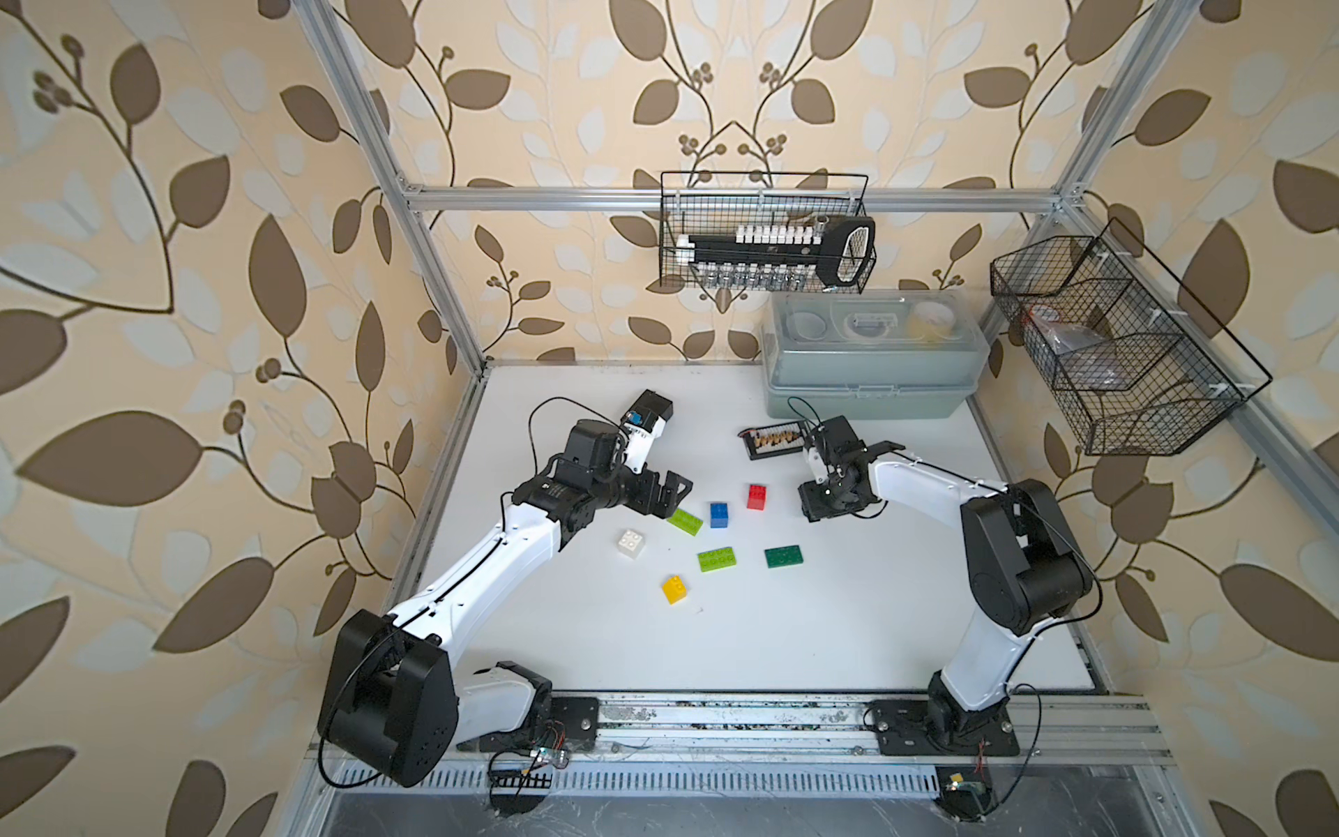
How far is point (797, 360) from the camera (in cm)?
99.7
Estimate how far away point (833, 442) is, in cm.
78.9
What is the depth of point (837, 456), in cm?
77.4
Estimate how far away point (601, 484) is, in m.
0.675
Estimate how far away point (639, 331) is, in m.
1.198
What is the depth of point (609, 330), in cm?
119.5
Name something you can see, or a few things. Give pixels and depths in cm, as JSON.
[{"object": "white lego brick", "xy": [630, 543], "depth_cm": 90.4}, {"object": "yellow lego brick", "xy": [674, 585], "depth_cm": 86.9}, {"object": "lime lego brick", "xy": [716, 559], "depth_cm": 91.6}, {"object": "grey plastic toolbox", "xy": [826, 353], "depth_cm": 96.0}]
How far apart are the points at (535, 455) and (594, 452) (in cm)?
9.6
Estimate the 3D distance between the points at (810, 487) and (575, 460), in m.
0.435
